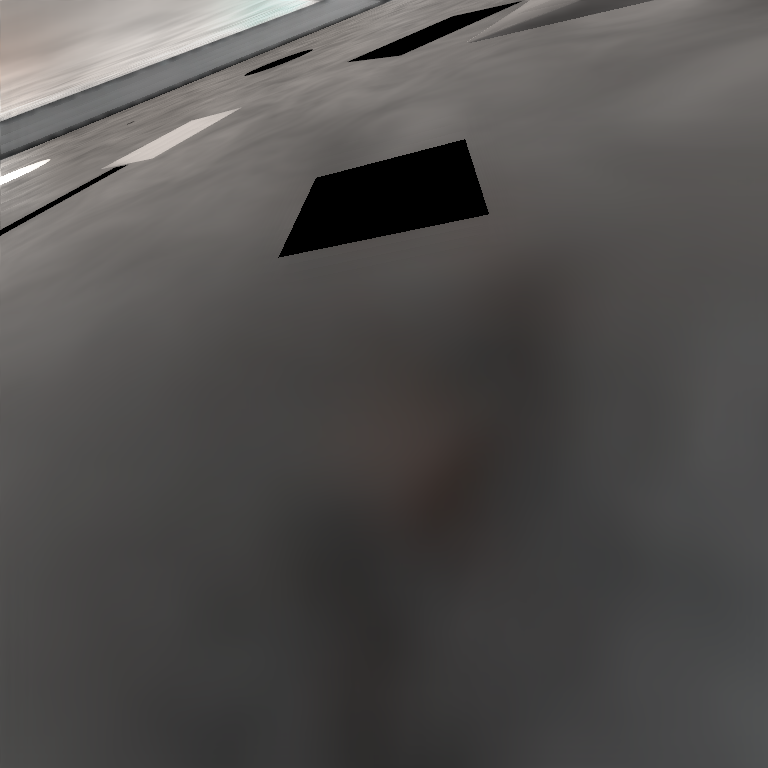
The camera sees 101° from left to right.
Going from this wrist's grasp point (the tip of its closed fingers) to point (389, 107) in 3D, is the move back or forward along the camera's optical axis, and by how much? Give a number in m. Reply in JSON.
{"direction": "forward", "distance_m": 0.021}

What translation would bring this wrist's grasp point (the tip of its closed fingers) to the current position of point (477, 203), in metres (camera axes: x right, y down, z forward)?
(0.013, -0.019, -0.056)

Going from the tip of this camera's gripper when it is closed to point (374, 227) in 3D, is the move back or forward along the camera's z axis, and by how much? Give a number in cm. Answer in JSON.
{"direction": "back", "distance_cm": 5.1}

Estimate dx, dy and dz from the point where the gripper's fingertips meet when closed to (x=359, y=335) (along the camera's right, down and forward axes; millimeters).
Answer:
(-13, 15, -74)

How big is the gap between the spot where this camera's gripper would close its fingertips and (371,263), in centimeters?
6.2

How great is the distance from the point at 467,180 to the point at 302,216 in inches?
1.88

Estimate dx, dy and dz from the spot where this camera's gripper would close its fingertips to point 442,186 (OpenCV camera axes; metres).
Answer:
(0.007, -0.029, -0.046)

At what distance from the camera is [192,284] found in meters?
0.083

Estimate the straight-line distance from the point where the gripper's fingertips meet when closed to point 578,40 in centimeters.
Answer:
15.7

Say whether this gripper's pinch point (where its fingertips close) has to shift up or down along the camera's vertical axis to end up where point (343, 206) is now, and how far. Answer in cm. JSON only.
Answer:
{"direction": "up", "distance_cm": 2.8}

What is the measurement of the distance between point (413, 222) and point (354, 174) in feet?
0.153

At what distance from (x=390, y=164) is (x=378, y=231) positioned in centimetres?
4.4

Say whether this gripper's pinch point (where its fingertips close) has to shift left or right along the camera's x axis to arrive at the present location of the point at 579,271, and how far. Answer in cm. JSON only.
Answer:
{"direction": "right", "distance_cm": 2.4}

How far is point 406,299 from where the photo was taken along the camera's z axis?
0.190 ft

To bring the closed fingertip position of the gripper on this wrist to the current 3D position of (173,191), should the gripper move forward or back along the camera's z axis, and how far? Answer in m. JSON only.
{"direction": "forward", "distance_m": 0.020}

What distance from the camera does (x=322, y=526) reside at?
0.118 feet

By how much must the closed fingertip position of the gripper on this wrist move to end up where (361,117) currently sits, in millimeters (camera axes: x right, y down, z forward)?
(-20, -105, 22)

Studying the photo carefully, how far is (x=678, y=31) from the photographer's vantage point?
11.7cm

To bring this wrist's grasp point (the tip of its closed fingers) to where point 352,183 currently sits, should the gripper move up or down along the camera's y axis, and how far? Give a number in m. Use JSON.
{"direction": "up", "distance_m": 0.041}

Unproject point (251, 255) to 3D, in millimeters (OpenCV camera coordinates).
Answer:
(-36, -35, 85)
